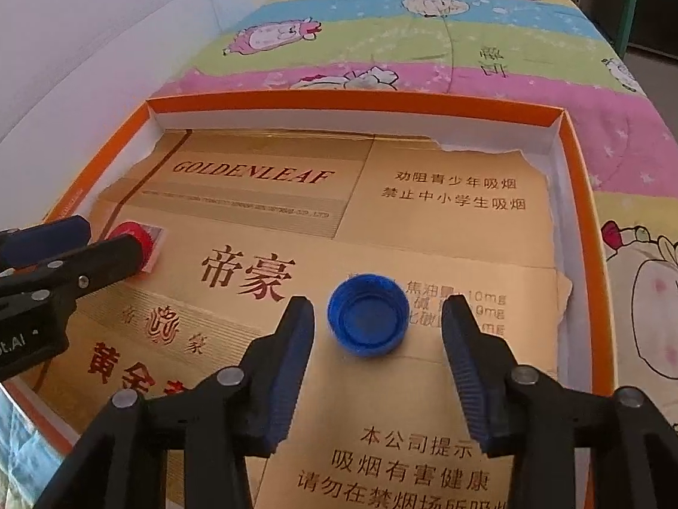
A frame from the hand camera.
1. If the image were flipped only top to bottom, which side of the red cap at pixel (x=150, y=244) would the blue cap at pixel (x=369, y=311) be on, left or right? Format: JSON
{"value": "right"}
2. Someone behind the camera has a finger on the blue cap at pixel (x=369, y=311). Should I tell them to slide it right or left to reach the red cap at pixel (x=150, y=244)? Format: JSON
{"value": "left"}
